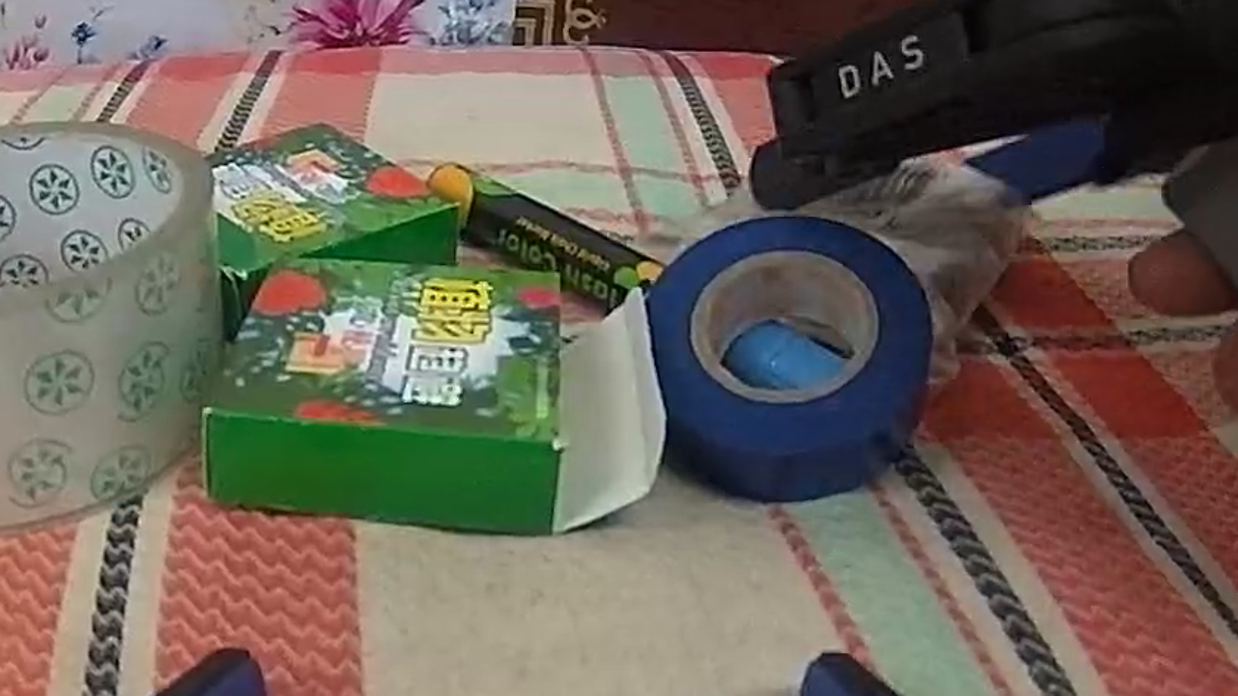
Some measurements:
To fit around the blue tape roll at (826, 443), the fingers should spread 5.2cm.
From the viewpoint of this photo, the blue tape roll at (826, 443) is 18.9cm away.
